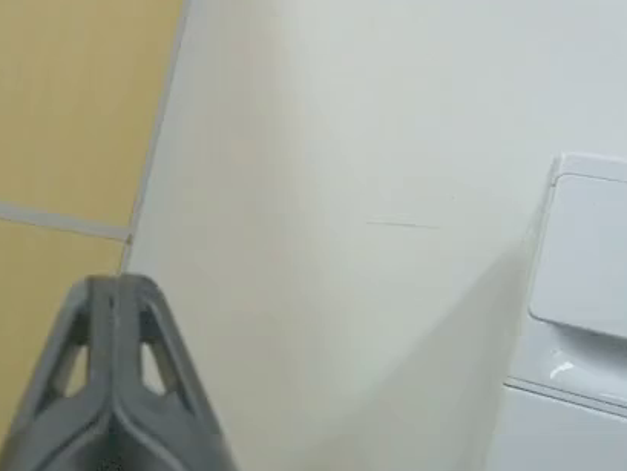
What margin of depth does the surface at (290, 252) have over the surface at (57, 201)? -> About 15.5 centimetres
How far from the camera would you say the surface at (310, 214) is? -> About 101.7 centimetres
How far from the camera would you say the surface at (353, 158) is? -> About 100.8 centimetres
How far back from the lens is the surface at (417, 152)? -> About 98.8 centimetres
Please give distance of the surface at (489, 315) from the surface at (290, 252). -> About 25.2 centimetres
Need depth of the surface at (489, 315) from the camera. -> About 96.0 centimetres
